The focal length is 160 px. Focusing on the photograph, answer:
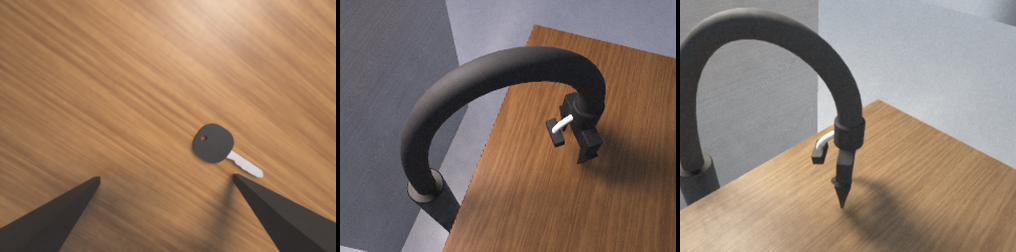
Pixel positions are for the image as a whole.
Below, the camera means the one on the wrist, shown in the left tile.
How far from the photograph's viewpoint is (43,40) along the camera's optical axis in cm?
9.8

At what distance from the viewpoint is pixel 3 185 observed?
11.7 centimetres

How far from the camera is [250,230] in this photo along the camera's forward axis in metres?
0.127

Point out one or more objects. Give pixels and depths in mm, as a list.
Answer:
- key (219,147): 110 mm

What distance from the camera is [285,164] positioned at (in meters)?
0.116

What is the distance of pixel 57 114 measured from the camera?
10.7cm

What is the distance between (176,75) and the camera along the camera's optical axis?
10.3 centimetres

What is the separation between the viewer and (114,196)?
0.393 ft

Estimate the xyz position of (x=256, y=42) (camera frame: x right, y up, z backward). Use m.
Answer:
(0.056, 0.052, -0.100)

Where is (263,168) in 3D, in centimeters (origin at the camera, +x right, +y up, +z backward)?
(7.0, -3.1, -11.7)

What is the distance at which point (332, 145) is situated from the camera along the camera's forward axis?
11.4 cm

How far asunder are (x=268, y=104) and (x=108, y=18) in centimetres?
11.6
